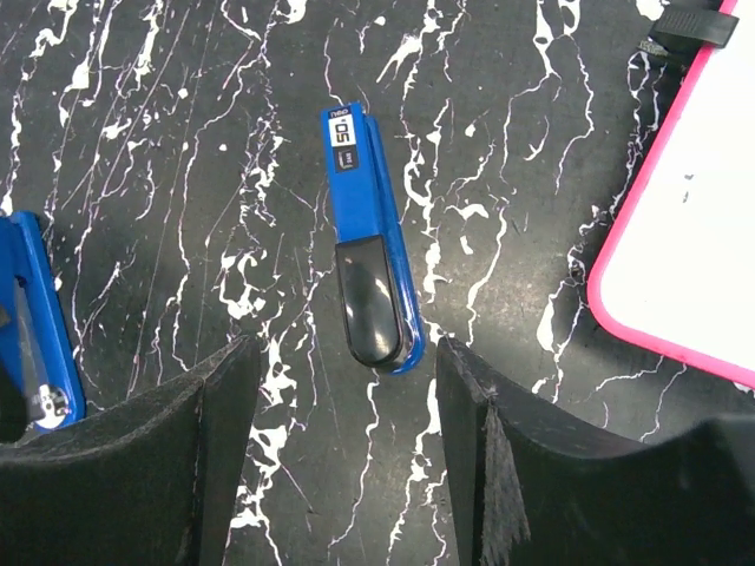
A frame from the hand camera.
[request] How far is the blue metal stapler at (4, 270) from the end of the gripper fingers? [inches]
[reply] 10.8 in
